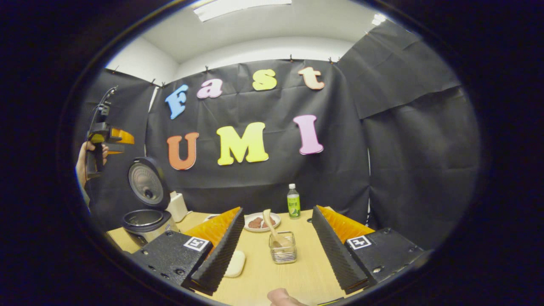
If I'm looking through this camera, how far away is the point at x=379, y=125? (in cm) Tell me briefly.
Looks like 71.3 centimeters.
I want to know how far the green bottle seen at x=293, y=204 is from the camera. (in cm) Tell me briefly.
65.1 centimeters.
Let me know the depth of the cream box seen at x=177, y=207. (in cm) Tell me briefly.
61.6 centimeters from the camera.
Distance from the green bottle seen at x=293, y=204 to the cream box seen at x=177, y=207? (in cm) Tell me briefly.
Roughly 68.8 centimeters.
Please report the distance between the lens and the point at x=178, y=209. (in cm) Answer in a sentence.
The depth is 62.1 centimeters.
I'd like to know the distance between the point at x=192, y=203 and the point at x=343, y=160. (in cm) Tell me briefly.
About 118.2 centimeters, straight-line.
Identify whichever of the point at x=369, y=105 and the point at x=352, y=106 lies farther from the camera. Answer in a sentence.
The point at x=352, y=106 is the farther one.
Based on this photo, what's the distance between the point at x=178, y=209 and the point at x=369, y=105? (in cm) Tell me briefly.
Approximately 152.4 centimeters.
